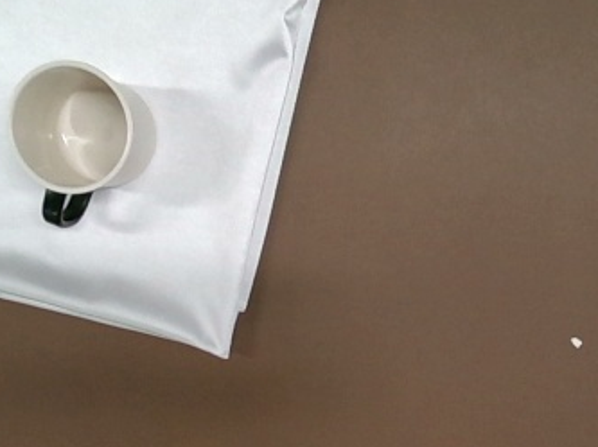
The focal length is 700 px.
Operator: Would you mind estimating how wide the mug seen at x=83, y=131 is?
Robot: 106mm
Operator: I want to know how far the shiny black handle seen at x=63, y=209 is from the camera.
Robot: 550mm
